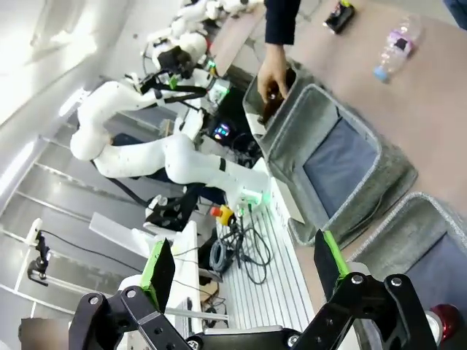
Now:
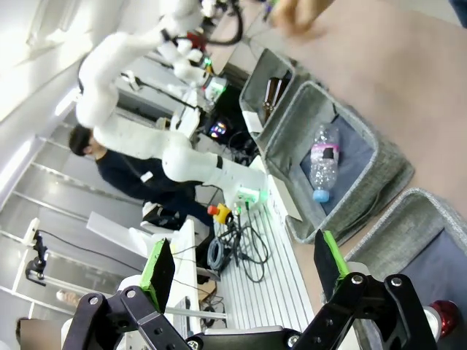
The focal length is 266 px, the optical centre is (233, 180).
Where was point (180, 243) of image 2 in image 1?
[182, 245]
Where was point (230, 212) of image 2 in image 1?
[232, 214]
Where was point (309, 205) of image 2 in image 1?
[311, 208]
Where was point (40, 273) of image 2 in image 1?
[42, 272]
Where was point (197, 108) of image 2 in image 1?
[201, 109]
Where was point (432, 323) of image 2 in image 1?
[433, 327]
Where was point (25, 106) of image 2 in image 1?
[28, 107]
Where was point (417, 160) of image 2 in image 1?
[420, 164]
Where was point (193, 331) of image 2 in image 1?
[195, 331]
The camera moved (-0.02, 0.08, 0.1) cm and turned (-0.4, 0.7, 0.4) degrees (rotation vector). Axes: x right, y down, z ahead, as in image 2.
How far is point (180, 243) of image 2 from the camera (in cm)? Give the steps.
In image 1: (182, 245)
Lens distortion: small
Corrected for the turn = (182, 245) rotated by (0.4, -0.7, -0.4) degrees = (179, 244)
Shift in x = 179 - 180 = -1 px, too small to triangulate
Depth by eye ≈ 124.6 cm
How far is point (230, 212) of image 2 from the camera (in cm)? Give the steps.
In image 1: (232, 214)
Lens distortion: small
Corrected for the turn = (232, 214) rotated by (0.4, -0.7, -0.4) degrees = (229, 212)
Shift in x = 229 - 230 = -1 px, too small to triangulate
Depth by eye ≈ 114.2 cm
